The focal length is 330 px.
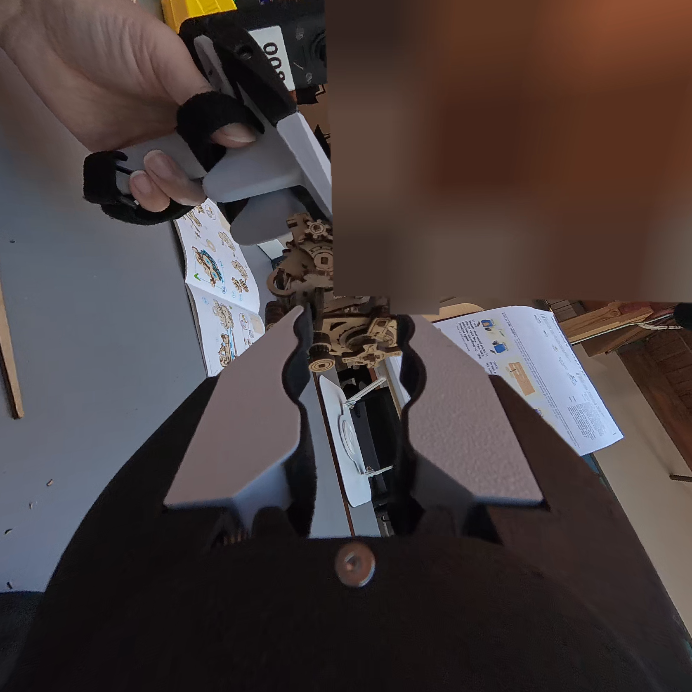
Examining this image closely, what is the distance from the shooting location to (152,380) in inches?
9.17

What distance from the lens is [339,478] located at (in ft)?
1.740

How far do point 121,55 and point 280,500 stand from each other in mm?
213

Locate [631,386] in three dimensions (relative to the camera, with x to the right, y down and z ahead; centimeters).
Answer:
(314.7, 43.8, 354.8)

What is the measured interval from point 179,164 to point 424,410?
7.58 inches

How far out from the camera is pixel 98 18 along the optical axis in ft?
0.493

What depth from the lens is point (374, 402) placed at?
1.600m

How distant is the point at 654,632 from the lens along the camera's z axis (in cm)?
4.6

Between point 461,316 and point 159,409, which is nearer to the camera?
point 159,409

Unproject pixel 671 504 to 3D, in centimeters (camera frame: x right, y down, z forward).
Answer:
(318.5, 154.3, 318.5)

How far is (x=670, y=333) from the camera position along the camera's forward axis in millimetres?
3178

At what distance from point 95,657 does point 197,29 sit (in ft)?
0.889

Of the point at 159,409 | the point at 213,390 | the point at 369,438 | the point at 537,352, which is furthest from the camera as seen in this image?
the point at 369,438

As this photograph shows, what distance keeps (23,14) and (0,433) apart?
19.2cm

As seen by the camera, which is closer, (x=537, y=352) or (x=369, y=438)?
(x=537, y=352)

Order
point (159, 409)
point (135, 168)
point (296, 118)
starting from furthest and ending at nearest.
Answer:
point (159, 409) → point (135, 168) → point (296, 118)

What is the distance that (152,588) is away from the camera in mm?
51

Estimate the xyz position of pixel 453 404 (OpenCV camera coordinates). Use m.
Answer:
(0.027, 0.015, 0.083)

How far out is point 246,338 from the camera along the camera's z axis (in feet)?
1.255

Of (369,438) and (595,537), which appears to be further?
(369,438)

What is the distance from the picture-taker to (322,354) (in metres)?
0.157

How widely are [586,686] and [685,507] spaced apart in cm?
476.3

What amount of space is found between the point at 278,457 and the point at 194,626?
0.096ft
